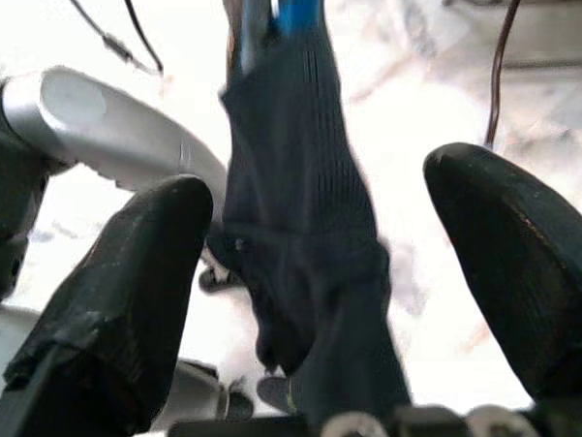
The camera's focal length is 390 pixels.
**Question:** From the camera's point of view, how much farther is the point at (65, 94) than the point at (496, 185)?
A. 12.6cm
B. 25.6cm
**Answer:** B

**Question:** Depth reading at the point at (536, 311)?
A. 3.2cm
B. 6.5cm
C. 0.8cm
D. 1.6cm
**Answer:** B

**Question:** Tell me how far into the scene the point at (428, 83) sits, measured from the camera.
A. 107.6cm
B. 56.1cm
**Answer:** A

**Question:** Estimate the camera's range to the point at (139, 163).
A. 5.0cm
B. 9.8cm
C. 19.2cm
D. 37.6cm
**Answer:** D

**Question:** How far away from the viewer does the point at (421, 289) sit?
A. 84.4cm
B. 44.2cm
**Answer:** A

